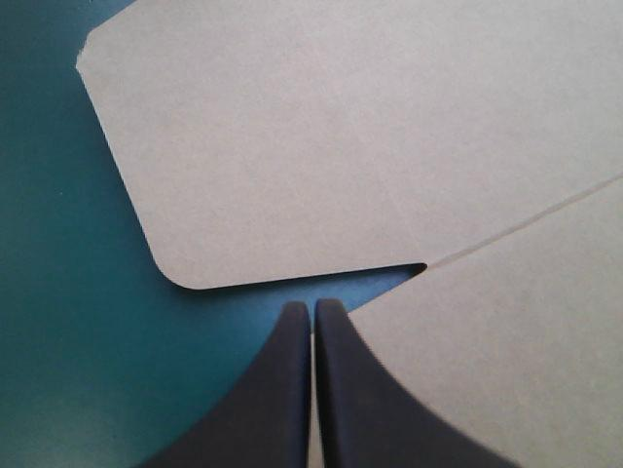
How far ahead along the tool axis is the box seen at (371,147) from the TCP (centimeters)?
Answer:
11.7 centimeters.
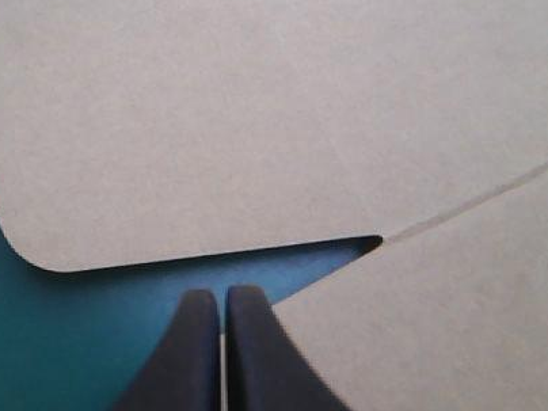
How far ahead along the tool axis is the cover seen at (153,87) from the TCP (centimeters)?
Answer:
11.0 centimeters.
